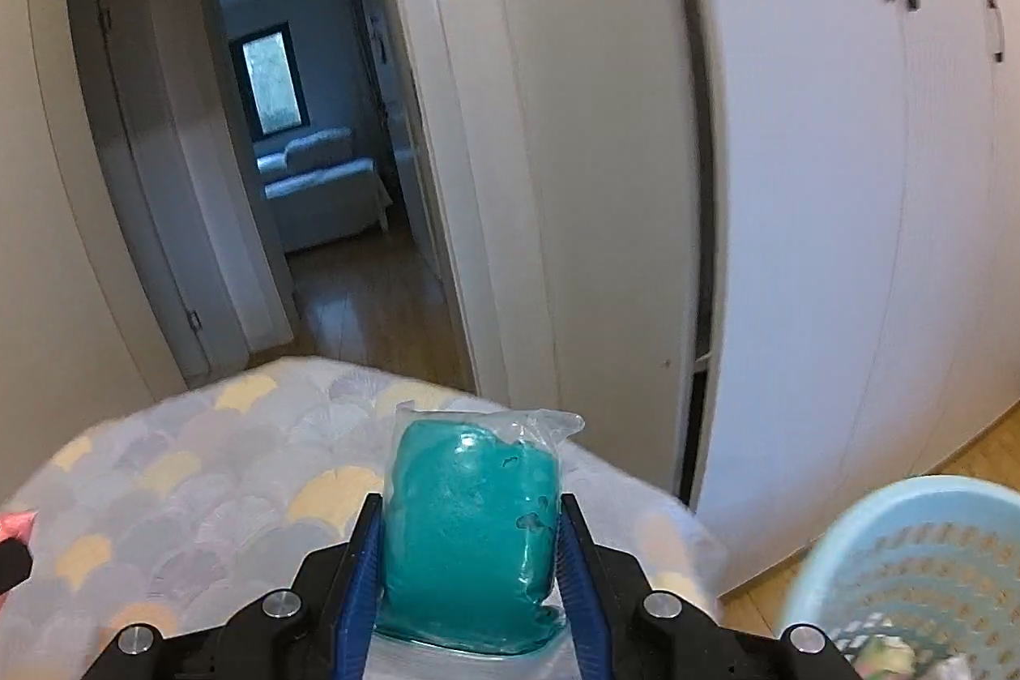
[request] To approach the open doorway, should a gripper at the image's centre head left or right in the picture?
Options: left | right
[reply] left
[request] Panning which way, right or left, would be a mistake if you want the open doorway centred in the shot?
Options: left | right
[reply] right
